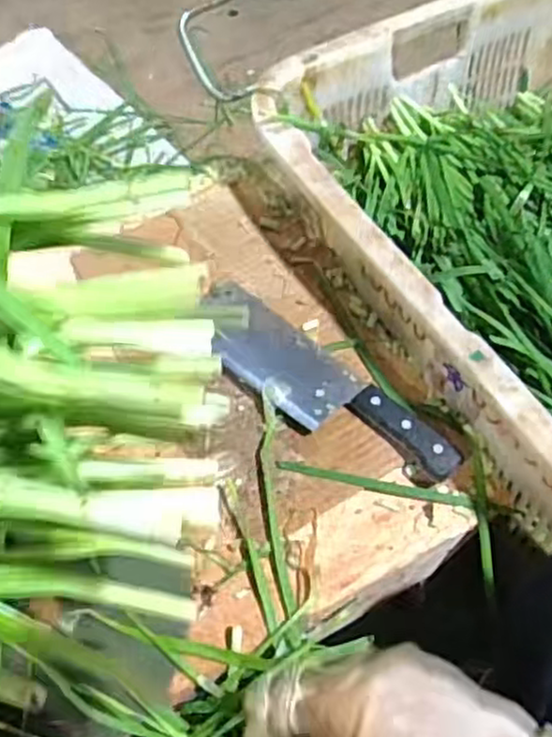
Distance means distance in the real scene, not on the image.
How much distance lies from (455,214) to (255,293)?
0.204 meters

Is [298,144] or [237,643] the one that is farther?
[298,144]

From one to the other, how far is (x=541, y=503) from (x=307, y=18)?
1.091 meters

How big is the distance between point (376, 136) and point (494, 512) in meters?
0.376

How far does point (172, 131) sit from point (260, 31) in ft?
1.024

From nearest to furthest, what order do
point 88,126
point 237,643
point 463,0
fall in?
point 237,643, point 463,0, point 88,126

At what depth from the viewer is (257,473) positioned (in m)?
0.568

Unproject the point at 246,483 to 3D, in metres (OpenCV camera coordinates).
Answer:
(-0.022, 0.089, 0.563)

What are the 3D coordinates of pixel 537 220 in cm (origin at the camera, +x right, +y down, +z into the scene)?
(25.1, -14.1, 68.7)

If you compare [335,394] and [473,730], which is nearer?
[473,730]

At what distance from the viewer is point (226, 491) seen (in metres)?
0.559

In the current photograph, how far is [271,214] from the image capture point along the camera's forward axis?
2.360 feet

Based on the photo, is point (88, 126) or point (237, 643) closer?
point (237, 643)

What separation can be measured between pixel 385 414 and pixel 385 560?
0.362 ft

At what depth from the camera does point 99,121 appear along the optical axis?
115.5 centimetres

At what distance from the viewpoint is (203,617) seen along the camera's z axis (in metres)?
0.519

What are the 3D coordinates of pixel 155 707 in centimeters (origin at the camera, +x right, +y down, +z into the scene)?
(-8.0, 22.5, 48.7)

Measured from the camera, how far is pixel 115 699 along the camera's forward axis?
1.612 ft

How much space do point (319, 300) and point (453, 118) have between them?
23.2 cm

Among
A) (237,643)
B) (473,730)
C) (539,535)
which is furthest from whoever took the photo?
(539,535)

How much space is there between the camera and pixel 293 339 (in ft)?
2.038

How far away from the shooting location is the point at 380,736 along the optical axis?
12.17 inches

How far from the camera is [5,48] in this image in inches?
48.77
